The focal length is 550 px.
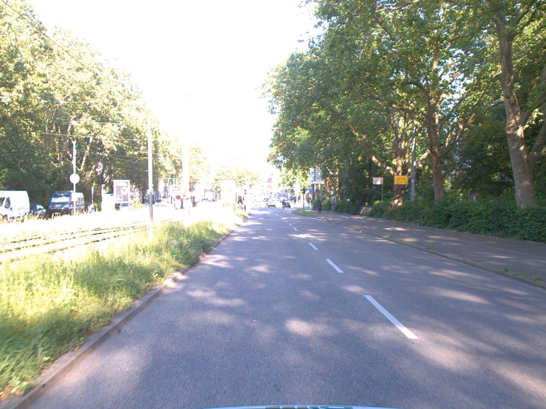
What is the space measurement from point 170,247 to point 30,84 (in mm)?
31549

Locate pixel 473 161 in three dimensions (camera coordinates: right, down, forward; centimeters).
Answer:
(1792, -364, 4892)

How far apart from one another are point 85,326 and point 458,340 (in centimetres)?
410

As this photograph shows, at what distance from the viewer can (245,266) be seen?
13.2 m

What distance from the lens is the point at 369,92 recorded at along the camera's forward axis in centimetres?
3005

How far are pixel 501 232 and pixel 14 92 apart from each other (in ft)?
88.4

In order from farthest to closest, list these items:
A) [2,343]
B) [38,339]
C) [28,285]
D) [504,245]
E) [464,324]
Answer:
1. [504,245]
2. [464,324]
3. [28,285]
4. [38,339]
5. [2,343]

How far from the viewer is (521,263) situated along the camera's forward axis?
1336 centimetres

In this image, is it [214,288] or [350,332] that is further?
[214,288]

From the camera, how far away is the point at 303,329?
21.9 feet

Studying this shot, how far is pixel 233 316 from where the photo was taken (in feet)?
23.9

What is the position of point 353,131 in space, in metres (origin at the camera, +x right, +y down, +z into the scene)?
(6.36, -5.52, 43.22)

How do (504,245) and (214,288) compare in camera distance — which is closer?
(214,288)

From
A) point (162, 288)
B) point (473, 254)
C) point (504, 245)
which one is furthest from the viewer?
point (504, 245)

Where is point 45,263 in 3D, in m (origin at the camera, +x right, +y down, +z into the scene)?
(-2.66, 0.66, 6.49)

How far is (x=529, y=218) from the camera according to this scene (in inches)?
802

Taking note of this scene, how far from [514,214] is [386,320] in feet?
55.7

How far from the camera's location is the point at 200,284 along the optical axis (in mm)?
10062

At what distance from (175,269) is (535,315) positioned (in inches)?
264

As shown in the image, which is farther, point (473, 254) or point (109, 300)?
point (473, 254)

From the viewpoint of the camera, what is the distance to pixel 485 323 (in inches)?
278

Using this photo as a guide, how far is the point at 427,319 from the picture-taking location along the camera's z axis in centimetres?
731

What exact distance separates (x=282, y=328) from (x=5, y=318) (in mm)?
3153
